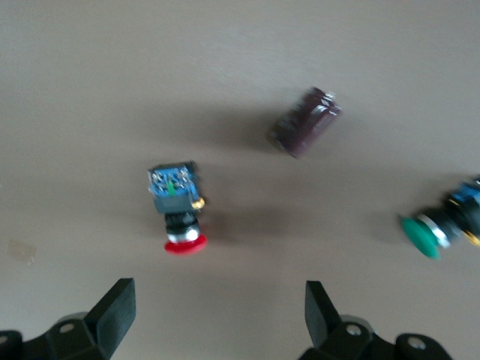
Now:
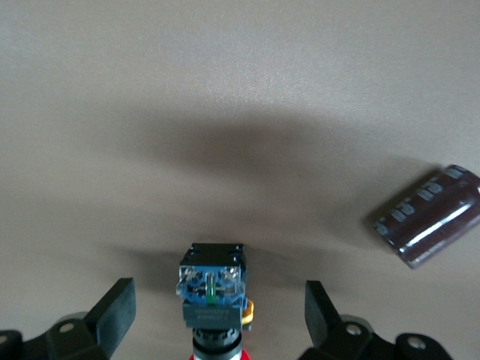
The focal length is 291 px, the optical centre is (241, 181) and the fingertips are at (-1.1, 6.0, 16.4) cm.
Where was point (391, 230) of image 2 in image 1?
[278, 134]
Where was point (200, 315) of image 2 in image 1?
[165, 203]
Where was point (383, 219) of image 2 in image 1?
[274, 128]
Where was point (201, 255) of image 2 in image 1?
[162, 166]
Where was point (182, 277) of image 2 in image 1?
[151, 179]
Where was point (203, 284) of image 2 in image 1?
[165, 182]
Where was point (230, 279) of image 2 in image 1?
[181, 177]
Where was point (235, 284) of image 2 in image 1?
[185, 180]
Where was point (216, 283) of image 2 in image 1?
[172, 181]
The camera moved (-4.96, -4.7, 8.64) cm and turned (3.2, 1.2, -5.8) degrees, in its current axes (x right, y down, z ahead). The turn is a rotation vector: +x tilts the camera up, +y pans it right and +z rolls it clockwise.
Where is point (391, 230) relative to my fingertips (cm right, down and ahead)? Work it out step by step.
In image 1: (278, 134)
Lens distortion: small
Without the rotation = (278, 134) rotated by (-3.2, -1.2, 5.8) degrees = (275, 154)
Parallax in x = 275 - 391 = -116 px
Pixels from centre = 275 - 241 = 34 px
Depth = (focal length * move right - pixels from centre * move ahead) / parallax = (291 * (-4.96) - 34 * 8.64) / (-116) = (-1443.36 - 293.76) / (-116) = -1737.12 / (-116) = 15.0 cm
Right of the camera = (x - centre x) * depth / focal length = (391 - 241) * 15.0 / 291 = 7.7 cm
Down from the camera = (y - centre y) * depth / focal length = (230 - 181) * 15.0 / 291 = 2.5 cm
From the fingertips = (right, down, depth) - fingertips = (7.7, 2.5, 15.0) - (-1.1, 6.0, 16.4) = (8.8, -3.5, -1.4) cm
Would the fingertips close on that exact spot? no
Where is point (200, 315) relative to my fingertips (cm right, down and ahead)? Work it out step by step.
In image 1: (165, 203)
Lens distortion: small
Without the rotation = (165, 203) rotated by (-3.2, -1.2, 5.8) degrees = (155, 211)
Parallax in y = 211 - 315 = -104 px
Pixels from centre = 211 - 181 = 30 px
Depth = (focal length * move down - pixels from centre * move ahead) / parallax = (291 * (-4.7) - 30 * 8.64) / (-104) = (-1367.7 - 259.2) / (-104) = -1626.9 / (-104) = 15.6 cm
Right of the camera = (x - centre x) * depth / focal length = (200 - 241) * 15.6 / 291 = -2.2 cm
Down from the camera = (y - centre y) * depth / focal length = (315 - 181) * 15.6 / 291 = 7.2 cm
From the fingertips = (right, down, depth) - fingertips = (-2.2, 7.2, 15.6) - (-1.1, 6.0, 16.4) = (-1.1, 1.2, -0.8) cm
Would the fingertips close on that exact spot? maybe
